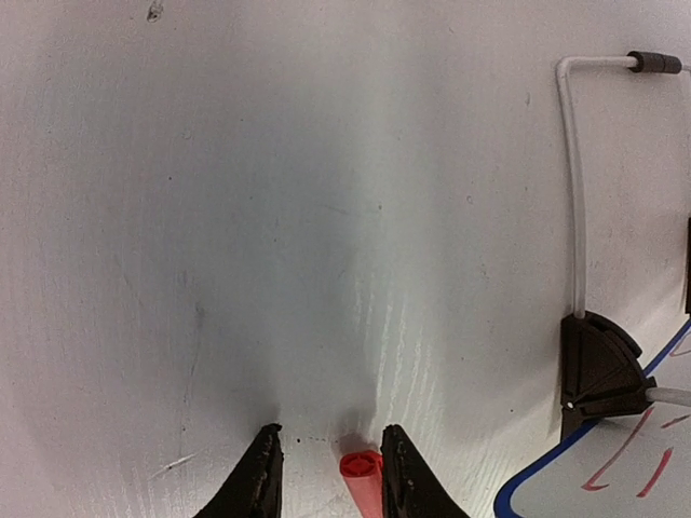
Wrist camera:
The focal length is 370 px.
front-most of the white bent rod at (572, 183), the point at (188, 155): point at (188, 155)
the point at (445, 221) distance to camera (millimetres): 98
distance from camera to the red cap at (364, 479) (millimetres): 97
